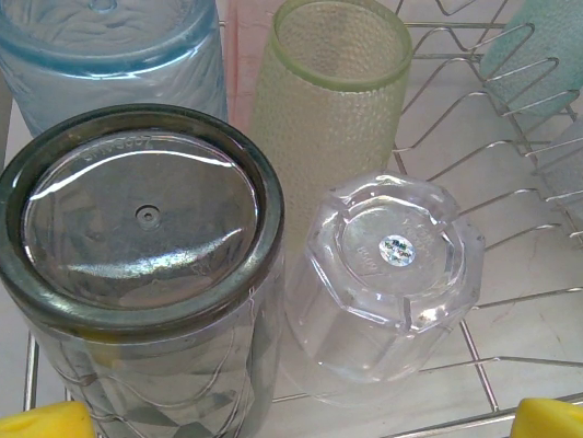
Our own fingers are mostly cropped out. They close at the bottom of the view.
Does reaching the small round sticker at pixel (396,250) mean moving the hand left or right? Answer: Right.
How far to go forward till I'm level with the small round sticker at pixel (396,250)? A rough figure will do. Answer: Estimated 7 cm.
